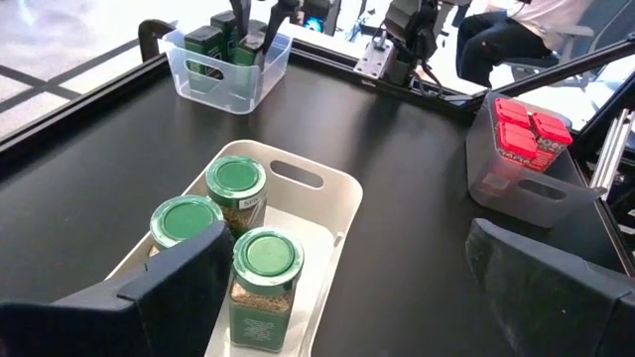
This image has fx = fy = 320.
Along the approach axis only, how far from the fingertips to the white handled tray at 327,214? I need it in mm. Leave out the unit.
213
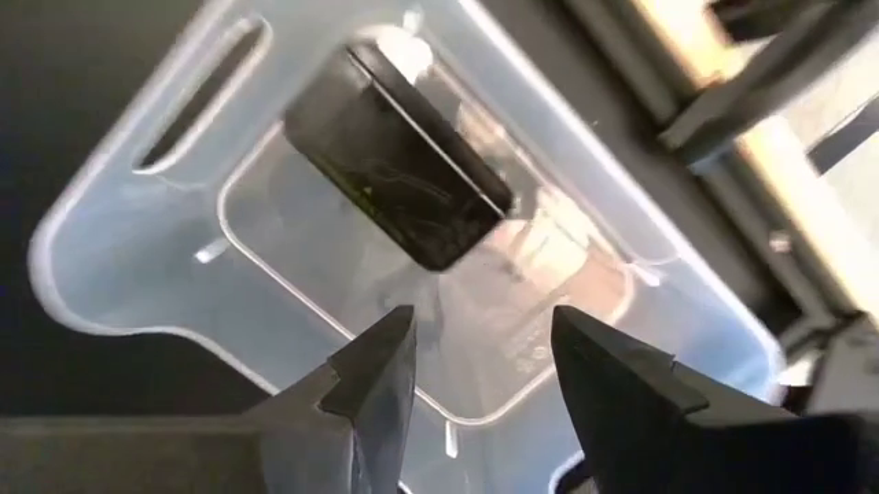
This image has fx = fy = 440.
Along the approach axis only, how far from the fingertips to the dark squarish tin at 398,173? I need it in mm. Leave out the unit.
91
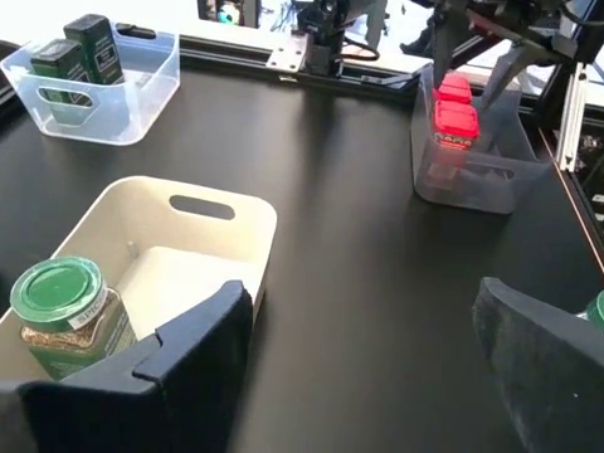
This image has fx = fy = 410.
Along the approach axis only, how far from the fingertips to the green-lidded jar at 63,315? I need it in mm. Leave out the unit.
89
